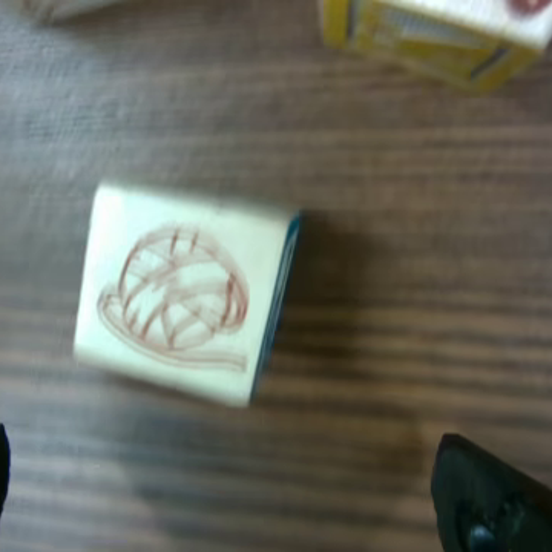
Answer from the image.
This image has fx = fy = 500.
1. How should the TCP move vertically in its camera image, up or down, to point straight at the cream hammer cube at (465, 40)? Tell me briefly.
Up in the wrist-cam view.
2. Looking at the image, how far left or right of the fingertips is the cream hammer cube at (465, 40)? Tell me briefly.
Estimate: 33 mm to the right.
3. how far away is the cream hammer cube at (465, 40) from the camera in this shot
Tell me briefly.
Approximately 66 mm.
